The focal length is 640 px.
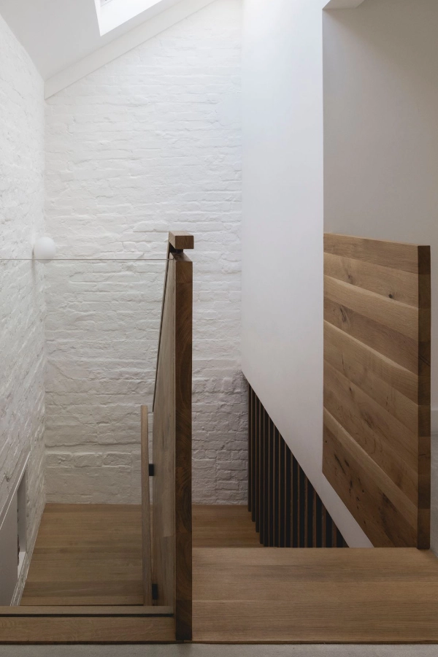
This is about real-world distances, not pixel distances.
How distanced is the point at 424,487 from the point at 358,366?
1.70ft

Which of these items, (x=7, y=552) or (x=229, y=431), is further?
(x=229, y=431)

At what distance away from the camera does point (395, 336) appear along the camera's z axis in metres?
1.81

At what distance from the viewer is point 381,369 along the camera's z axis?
6.27ft

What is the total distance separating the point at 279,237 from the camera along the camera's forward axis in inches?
139

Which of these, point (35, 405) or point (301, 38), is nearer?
point (35, 405)

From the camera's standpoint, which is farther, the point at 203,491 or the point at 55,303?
the point at 203,491

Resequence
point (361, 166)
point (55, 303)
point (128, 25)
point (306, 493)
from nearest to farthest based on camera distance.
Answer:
1. point (55, 303)
2. point (361, 166)
3. point (306, 493)
4. point (128, 25)

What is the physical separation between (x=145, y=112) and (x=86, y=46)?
605mm

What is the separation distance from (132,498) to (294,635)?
0.71 meters

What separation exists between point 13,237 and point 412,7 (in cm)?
224

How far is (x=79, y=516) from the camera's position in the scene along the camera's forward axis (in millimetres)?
1912

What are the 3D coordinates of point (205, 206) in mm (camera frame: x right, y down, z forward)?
(-101, -908, 4805)

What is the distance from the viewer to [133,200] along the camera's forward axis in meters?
4.74

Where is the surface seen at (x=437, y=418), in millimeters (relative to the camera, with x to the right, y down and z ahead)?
(1034, 426, 3041)

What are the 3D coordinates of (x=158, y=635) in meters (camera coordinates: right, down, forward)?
(-0.13, 0.67, 1.39)

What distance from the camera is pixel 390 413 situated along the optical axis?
73.0 inches

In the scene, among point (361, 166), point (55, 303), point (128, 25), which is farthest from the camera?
point (128, 25)

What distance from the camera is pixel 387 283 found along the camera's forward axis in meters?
1.86

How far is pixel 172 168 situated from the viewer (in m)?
4.75

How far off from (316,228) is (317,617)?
65.7 inches

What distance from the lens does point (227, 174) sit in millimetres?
4793

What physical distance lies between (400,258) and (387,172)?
107 cm
